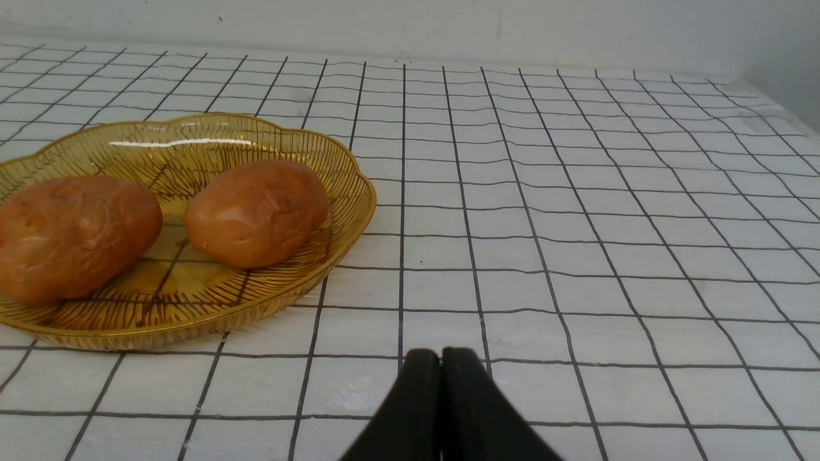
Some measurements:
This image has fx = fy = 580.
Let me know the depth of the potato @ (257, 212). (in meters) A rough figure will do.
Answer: About 0.33 meters
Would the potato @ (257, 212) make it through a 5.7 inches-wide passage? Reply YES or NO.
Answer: YES
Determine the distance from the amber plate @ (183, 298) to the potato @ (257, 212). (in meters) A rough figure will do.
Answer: About 0.07 meters
